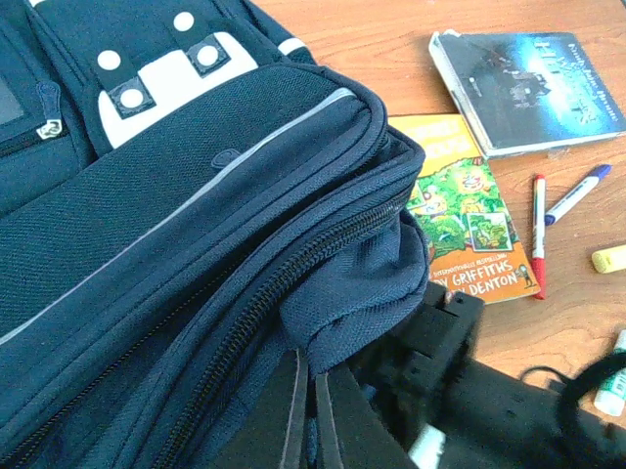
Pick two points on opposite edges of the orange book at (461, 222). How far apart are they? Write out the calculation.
Real span ~ 19.7 cm
Edges: (419, 115), (492, 302)
Apparent span = sqrt((492 - 419)**2 + (302 - 115)**2) = 201 px
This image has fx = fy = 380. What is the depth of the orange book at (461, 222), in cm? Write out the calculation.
Distance from the camera = focal length * real span / apparent span = 380 * 19.7 / 201 = 37.2 cm
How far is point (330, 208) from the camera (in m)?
0.109
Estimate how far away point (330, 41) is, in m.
0.437
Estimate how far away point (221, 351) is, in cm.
10.8
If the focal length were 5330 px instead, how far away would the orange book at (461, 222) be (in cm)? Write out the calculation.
Distance from the camera = focal length * real span / apparent span = 5330 * 19.7 / 201 = 522.4 cm
